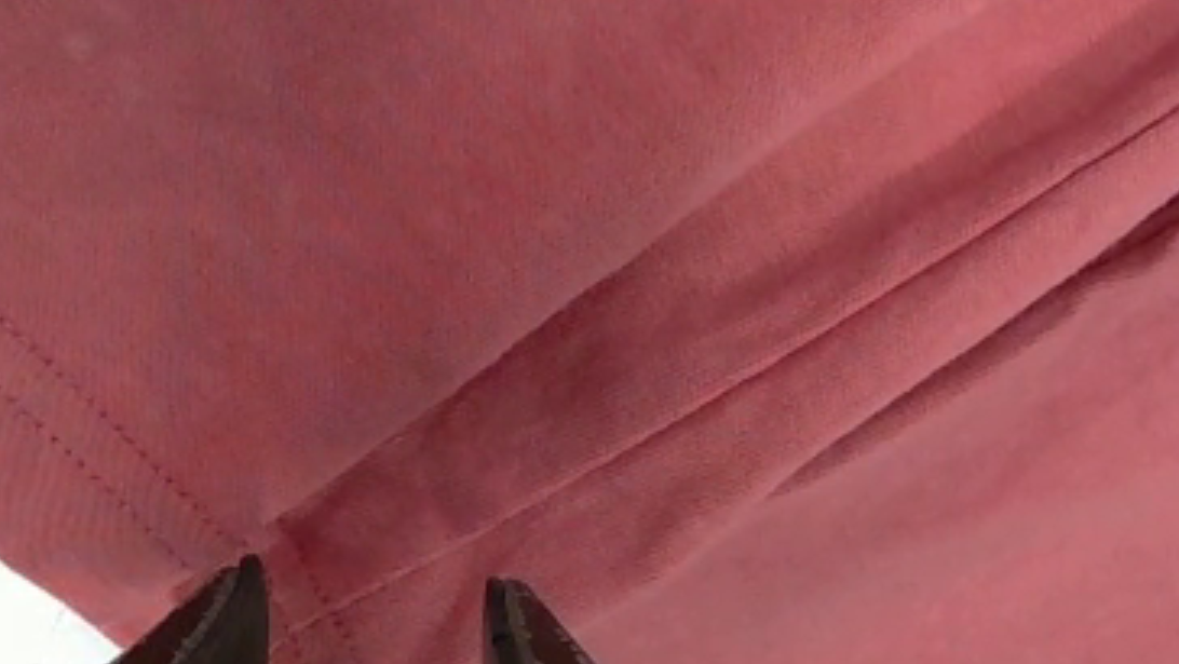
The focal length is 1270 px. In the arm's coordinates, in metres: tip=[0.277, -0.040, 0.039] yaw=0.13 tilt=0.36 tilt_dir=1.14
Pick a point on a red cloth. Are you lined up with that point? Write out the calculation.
Red cloth: at (798, 166)
Where the gripper would land: (342, 473)
Gap right in the image ≈ 0.060 m
Gap up in the image ≈ 0.038 m
Image right, in the arm's axes = (cos(yaw), sin(yaw)) = (cos(0.13), sin(0.13)) = (0.992, 0.130)
Image up, in the arm's axes = (-sin(yaw), cos(yaw)) = (-0.130, 0.992)
Move = gap right × image right + gap up × image up = 0.060 × (0.992, 0.130) + 0.038 × (-0.130, 0.992) = (0.055, 0.045) m
New position = tip + move = (0.277, -0.040) + (0.055, 0.045) = (0.332, 0.005) m
Distance to move = √(0.055² + 0.045²) = 0.071 m
Lined up (within 0.02 m)? 0.071 ≥ 0.02, so no
